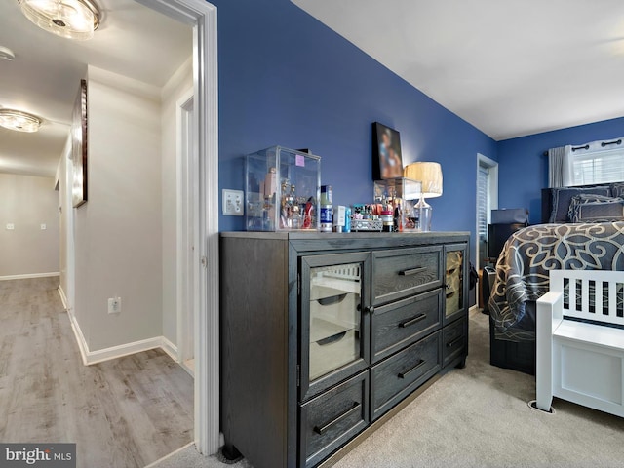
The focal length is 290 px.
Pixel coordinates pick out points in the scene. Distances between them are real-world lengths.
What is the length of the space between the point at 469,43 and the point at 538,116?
221 centimetres

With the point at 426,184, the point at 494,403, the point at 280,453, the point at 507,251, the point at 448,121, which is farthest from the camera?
the point at 448,121

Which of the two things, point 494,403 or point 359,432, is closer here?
point 359,432

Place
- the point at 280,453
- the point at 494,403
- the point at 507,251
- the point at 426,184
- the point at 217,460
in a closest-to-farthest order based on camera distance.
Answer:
1. the point at 280,453
2. the point at 217,460
3. the point at 494,403
4. the point at 507,251
5. the point at 426,184

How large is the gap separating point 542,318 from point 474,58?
199 cm

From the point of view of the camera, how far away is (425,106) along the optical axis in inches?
116

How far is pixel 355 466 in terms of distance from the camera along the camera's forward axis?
1.24 metres

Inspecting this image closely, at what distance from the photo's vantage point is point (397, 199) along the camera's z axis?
2324 millimetres

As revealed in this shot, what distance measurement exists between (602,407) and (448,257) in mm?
1033

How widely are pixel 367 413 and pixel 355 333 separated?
38 centimetres

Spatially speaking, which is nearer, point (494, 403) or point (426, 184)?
point (494, 403)

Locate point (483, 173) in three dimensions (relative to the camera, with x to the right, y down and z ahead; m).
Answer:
(2.63, -0.94, 4.52)

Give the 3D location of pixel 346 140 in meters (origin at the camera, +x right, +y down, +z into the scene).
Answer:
(0.25, -0.67, 2.11)

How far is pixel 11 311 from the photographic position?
12.0 feet

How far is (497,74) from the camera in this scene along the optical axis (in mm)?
2588

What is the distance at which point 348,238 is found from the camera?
1.23m

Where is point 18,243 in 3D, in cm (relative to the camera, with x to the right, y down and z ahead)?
(-626, 20, 626)

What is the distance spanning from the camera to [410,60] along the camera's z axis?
2342 millimetres

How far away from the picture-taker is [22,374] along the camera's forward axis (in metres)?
2.06

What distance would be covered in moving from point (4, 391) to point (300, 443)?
2052mm

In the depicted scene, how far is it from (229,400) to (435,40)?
2.59m

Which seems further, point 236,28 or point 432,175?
point 432,175

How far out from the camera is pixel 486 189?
14.9 ft
